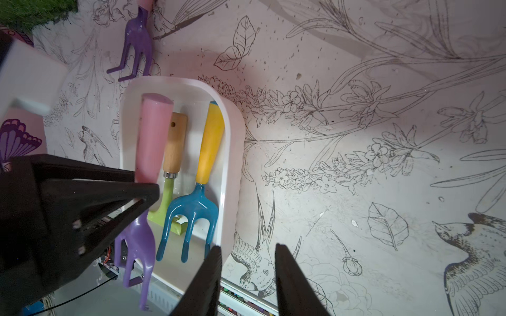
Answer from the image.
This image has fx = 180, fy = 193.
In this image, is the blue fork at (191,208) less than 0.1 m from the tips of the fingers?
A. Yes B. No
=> B
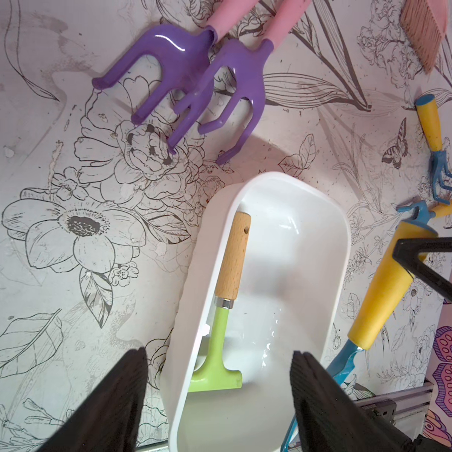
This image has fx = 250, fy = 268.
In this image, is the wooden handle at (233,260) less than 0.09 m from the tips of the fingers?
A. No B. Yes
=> A
